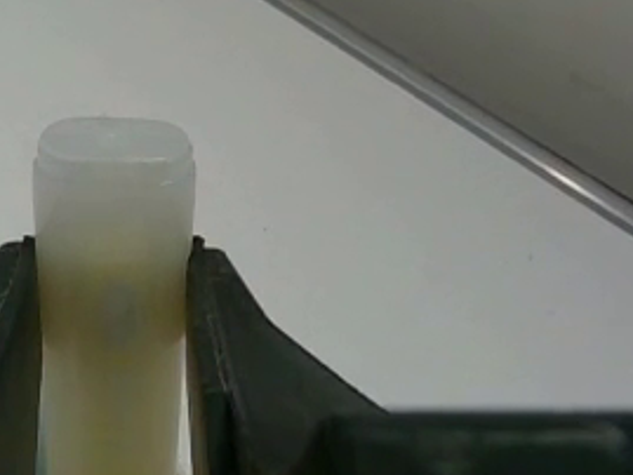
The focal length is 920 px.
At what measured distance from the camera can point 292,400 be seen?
3.48 inches

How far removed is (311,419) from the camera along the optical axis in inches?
3.29

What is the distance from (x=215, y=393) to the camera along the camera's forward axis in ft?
0.297

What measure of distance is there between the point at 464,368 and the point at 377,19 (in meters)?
0.233

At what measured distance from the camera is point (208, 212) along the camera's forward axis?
0.374 m

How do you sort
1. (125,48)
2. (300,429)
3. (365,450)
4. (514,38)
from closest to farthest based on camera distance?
1. (365,450)
2. (300,429)
3. (125,48)
4. (514,38)

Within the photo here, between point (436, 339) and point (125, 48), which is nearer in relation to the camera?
point (436, 339)

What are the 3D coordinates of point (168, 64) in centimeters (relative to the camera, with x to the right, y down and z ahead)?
(-6.9, -8.0, 42.1)

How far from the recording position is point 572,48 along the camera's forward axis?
466 millimetres

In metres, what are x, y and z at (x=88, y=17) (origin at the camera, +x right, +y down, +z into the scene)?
(-0.109, -0.106, 0.427)

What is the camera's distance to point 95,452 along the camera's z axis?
161mm

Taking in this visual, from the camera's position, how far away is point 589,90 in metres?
0.474

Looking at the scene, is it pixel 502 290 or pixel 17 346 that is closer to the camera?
pixel 17 346

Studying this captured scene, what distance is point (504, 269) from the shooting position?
396mm

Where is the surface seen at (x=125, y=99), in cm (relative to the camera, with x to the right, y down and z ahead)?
(-8.5, -6.1, 40.1)

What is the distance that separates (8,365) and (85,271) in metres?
0.046

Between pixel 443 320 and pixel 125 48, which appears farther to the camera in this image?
pixel 125 48

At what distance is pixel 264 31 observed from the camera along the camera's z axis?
45.1 centimetres

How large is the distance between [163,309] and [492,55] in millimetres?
374

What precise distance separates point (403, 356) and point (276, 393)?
0.270 metres

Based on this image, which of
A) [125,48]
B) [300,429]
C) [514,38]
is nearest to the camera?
[300,429]

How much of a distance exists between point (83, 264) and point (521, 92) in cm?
38.4

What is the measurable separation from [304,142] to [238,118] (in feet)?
0.102
